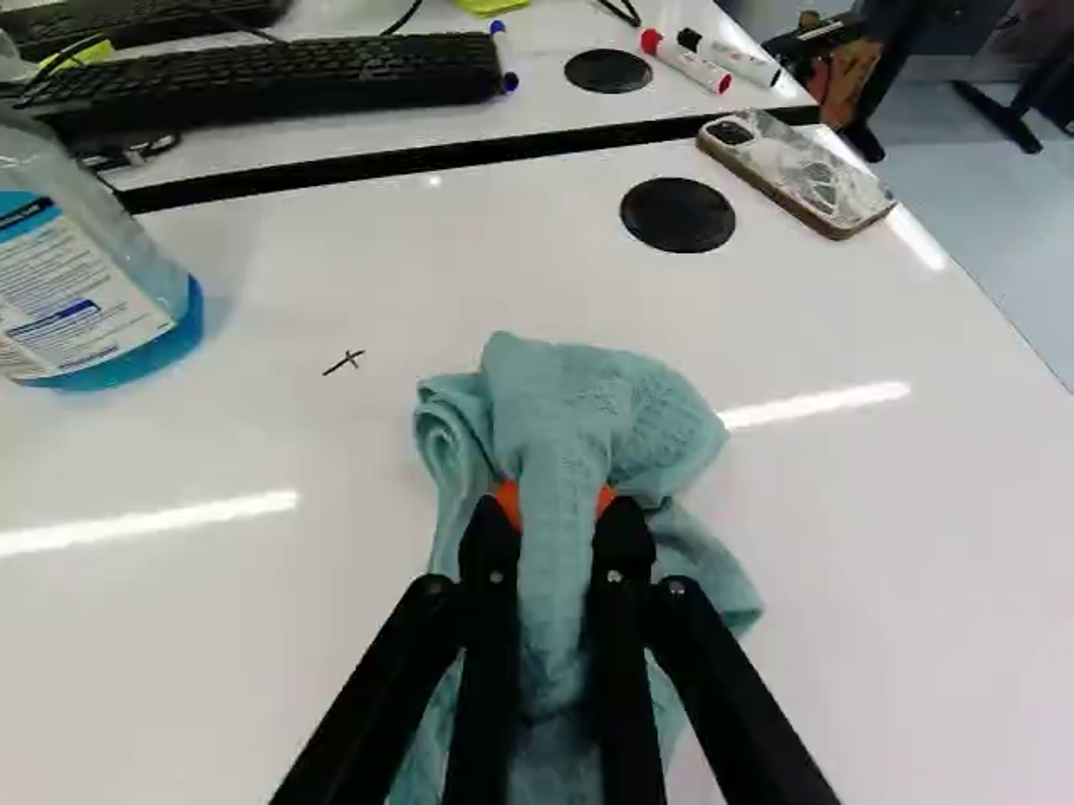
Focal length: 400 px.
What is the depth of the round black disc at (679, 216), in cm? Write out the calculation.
True size ≈ 9.1 cm
Opposite edges: (620, 216), (735, 216)
Apparent size = 735 − 620 = 115 px
Depth = focal length × true size / apparent size = 400 × 9.1 / 115 = 31.7 cm
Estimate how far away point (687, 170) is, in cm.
34.1
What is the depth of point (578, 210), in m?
0.315
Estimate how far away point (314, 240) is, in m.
0.295
